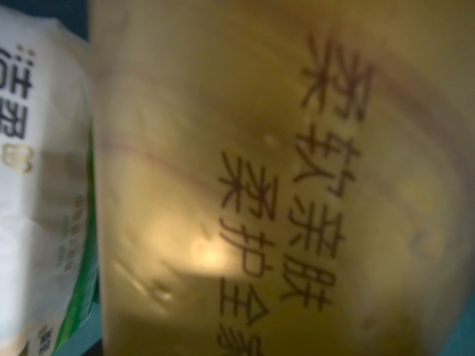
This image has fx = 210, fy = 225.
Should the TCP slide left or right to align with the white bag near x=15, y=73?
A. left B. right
A
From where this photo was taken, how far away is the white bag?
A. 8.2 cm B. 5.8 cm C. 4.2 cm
B
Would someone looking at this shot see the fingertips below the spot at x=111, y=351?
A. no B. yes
A
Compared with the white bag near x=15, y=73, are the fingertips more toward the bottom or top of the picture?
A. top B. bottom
B
